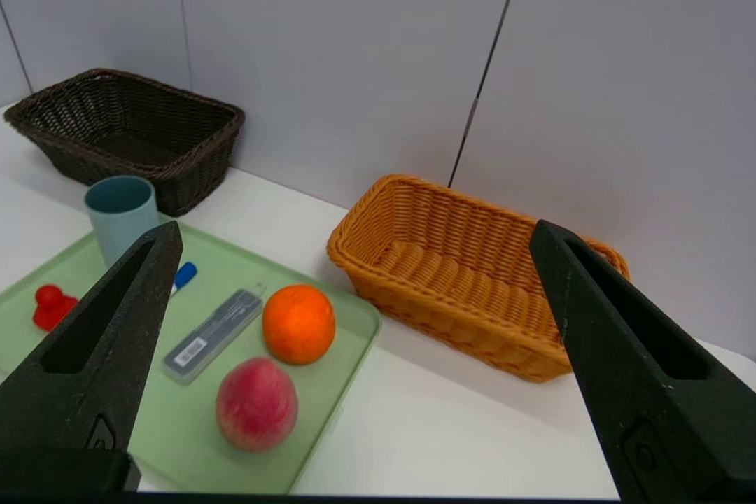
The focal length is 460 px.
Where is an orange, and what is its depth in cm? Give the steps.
Pixel: (297, 317)
Endpoints: (298, 285), (298, 364)
Span in pixels = 364 - 285 = 79 px
True span ~ 7.6 cm
Distance = focal length * true span / span in pixels = 460 * 7.6 / 79 = 44.3 cm
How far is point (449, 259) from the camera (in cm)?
59.4
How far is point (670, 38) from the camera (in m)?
0.387
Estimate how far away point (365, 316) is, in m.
0.515
